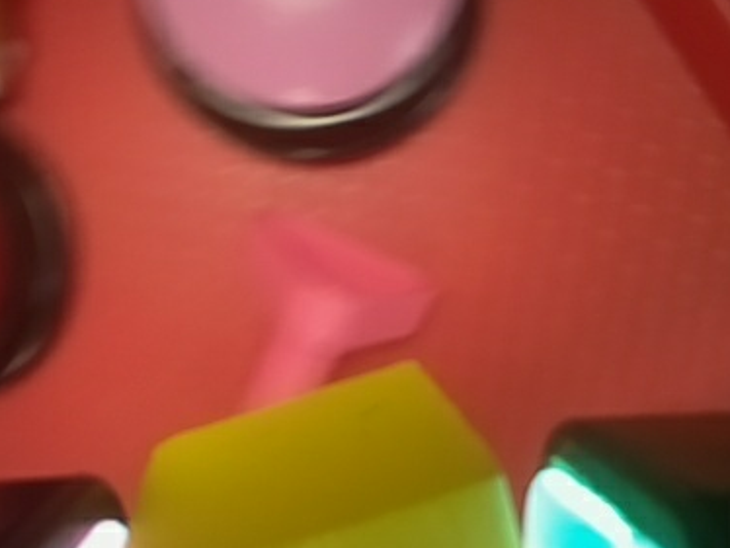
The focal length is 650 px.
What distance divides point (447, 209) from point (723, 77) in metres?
0.079

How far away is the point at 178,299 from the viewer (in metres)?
0.181

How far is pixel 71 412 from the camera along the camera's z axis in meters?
0.185

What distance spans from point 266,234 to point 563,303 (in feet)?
0.273

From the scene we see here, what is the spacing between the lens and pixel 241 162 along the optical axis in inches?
7.01

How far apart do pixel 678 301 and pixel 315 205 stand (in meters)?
0.103

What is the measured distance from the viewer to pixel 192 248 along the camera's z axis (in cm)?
18.0

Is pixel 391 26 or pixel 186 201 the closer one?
pixel 391 26

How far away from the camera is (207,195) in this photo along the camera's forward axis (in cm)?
17.9

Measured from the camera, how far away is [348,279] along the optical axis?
0.482 ft

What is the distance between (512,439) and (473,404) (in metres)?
0.015

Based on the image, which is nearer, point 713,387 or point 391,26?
point 391,26

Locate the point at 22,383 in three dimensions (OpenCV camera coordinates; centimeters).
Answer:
(-10.2, 3.3, 18.5)

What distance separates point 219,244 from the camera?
0.180 m

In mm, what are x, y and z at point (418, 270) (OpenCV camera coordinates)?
(15, -1, 178)

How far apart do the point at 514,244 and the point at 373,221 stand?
0.127 feet

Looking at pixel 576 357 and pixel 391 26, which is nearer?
pixel 391 26

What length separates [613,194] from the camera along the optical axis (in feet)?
0.579

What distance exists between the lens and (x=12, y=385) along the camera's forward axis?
18.5 centimetres

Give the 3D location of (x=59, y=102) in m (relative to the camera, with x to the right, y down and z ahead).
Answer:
(-0.087, -0.049, 0.178)
